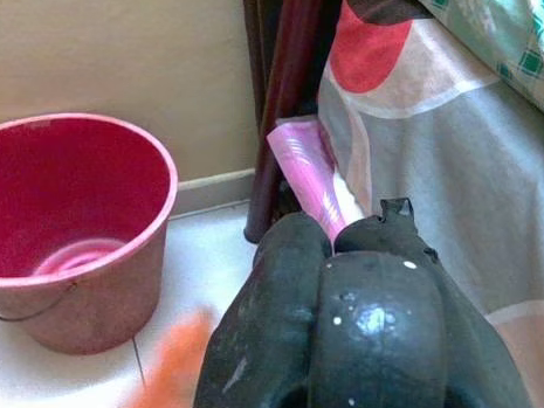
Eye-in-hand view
In the real scene, the spot at pixel (536,182) and the spot at pixel (364,125) are separated by 19.9 cm, point to point.
A straight line from the spot at pixel (31,403) to the spot at pixel (40,398) would be 1.3 cm long.
The direct distance between the spot at pixel (314,198) and the spot at pixel (441,96) works out to 20.9 cm.
The spot at pixel (536,182) sits 31.5 cm from the camera.
The spot at pixel (40,398) sits 69.9 cm from the camera.
From where the picture was taken, the spot at pixel (314,222) is about 8.6 cm away.
